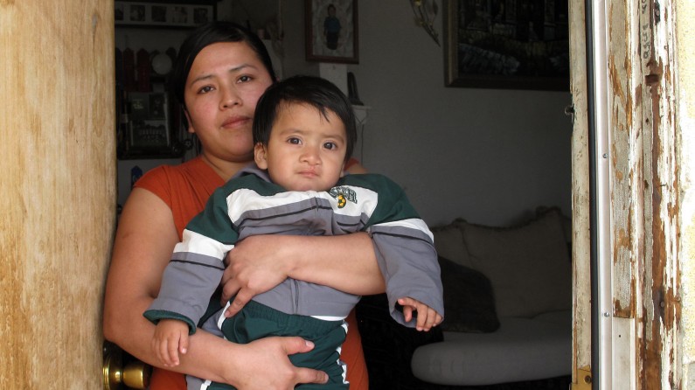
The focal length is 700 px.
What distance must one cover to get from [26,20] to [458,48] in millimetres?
4397

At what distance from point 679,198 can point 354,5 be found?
3837 millimetres

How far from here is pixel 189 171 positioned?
6.23 ft

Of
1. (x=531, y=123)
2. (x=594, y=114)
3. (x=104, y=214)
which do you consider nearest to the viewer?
(x=594, y=114)

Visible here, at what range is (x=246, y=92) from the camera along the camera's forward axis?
76.7 inches

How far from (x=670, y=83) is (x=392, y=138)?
4.00 meters

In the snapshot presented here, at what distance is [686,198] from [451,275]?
3.27m

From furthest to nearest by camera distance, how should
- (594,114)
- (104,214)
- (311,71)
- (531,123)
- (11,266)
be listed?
(531,123) → (311,71) → (104,214) → (594,114) → (11,266)

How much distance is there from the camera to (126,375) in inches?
63.3

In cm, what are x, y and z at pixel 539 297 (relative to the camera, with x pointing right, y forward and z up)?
(135, 490, -72)

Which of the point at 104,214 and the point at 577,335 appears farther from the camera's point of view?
the point at 104,214

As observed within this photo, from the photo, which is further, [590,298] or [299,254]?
[299,254]

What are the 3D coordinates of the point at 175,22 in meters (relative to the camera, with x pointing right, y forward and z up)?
(-1.36, 5.49, 1.36)

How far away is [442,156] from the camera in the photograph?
534 cm

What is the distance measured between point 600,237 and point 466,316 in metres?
3.14

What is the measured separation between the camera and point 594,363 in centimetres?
126

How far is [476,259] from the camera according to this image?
4898mm

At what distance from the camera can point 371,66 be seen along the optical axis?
5055mm

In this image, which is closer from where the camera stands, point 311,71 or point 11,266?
point 11,266

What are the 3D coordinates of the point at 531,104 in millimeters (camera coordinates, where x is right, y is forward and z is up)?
(1471, 5574, 725)

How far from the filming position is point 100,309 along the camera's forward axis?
1.53m

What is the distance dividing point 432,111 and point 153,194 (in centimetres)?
377

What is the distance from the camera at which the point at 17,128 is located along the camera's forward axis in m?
1.07
